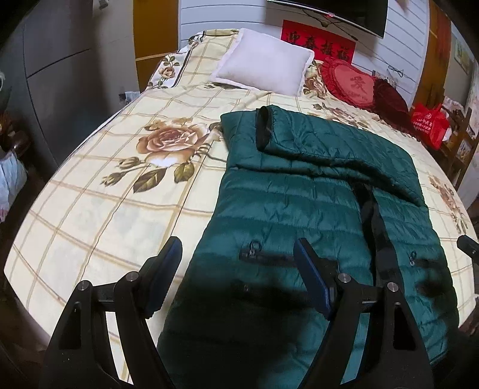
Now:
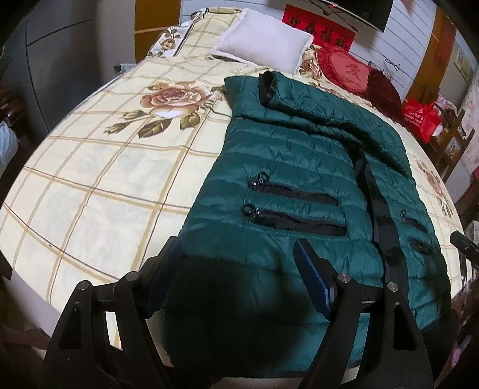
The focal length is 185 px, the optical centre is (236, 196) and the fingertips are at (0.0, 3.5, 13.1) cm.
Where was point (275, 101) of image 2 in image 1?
[272, 146]
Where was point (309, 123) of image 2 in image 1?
[311, 166]
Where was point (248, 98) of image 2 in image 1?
[244, 142]
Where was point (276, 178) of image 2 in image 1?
[269, 245]
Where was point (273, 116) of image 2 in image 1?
[270, 163]
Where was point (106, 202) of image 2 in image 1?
[105, 265]
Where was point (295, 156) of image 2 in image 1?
[293, 213]
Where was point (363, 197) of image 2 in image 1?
[368, 252]
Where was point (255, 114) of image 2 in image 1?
[250, 163]
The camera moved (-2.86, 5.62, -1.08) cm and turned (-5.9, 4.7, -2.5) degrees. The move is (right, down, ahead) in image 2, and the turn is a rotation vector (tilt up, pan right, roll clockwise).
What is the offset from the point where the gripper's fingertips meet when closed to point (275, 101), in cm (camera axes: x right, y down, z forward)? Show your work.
In image 1: (272, 146)
Lens distortion: too large to triangulate
Estimated depth ≈ 27.0 cm
Right of the camera ≈ 6.3 cm
Down from the camera ≈ -15.6 cm
Offset = (right, down, depth) - fingertips = (6.3, -15.6, 27.0) - (0.0, 3.5, 13.1) = (6.3, -19.1, 13.9) cm
Between the fingers? no
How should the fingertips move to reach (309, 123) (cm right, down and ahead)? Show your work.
In image 1: (311, 166)
Lens distortion: too large to triangulate
Estimated depth ≈ 28.3 cm
Right of the camera ≈ 12.5 cm
Down from the camera ≈ -12.6 cm
Offset = (right, down, depth) - fingertips = (12.5, -12.6, 28.3) - (0.0, 3.5, 13.1) = (12.5, -16.1, 15.2) cm
Between the fingers? no
